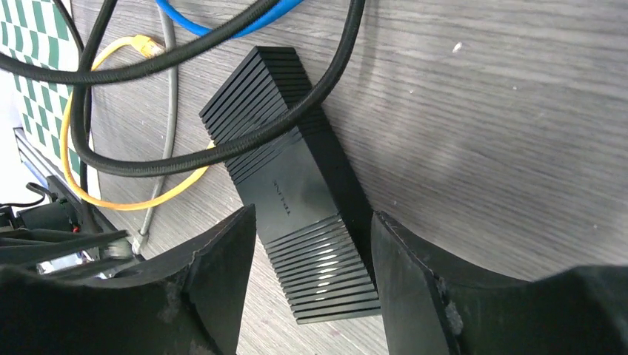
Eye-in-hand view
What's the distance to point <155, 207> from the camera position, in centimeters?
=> approx. 32.9 cm
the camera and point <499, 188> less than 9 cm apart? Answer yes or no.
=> no
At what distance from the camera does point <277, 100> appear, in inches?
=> approx. 6.0 in
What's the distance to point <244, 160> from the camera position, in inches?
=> approx. 7.2 in
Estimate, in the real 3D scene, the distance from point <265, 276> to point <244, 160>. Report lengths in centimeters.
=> approx. 10.2 cm
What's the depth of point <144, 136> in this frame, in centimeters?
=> approx. 30.6 cm
